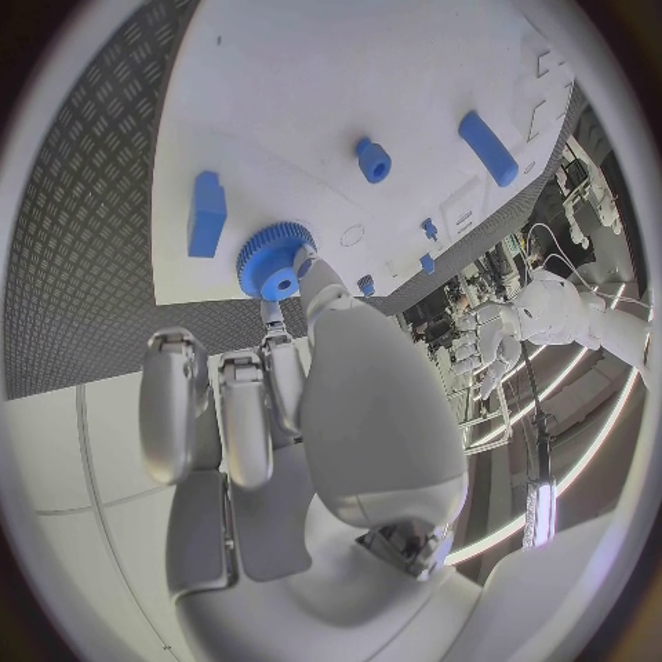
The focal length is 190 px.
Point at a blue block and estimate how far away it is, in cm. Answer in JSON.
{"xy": [207, 214], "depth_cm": 5.4}
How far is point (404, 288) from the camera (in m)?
0.411
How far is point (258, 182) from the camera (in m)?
0.076
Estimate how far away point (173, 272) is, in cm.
9.4
